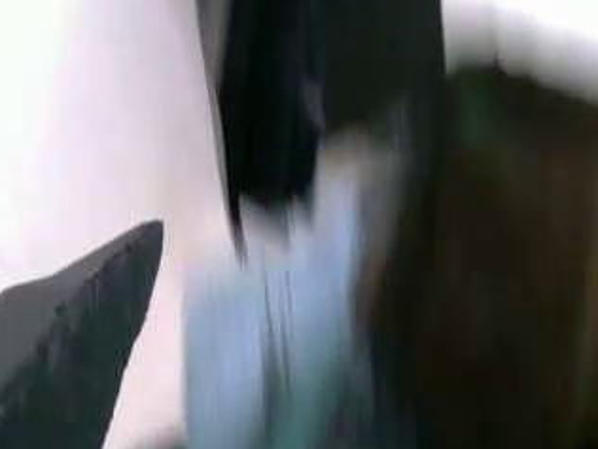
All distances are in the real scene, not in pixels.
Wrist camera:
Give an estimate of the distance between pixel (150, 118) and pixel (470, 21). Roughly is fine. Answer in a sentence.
Going straight from pixel (150, 118) to pixel (470, 21) covers 34 cm.
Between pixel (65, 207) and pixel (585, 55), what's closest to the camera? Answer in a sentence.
Of pixel (65, 207) and pixel (585, 55), the one in front from the camera's view is pixel (65, 207).
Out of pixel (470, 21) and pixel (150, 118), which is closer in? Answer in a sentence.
When pixel (470, 21) and pixel (150, 118) are compared by distance to the camera, the closer is pixel (150, 118).
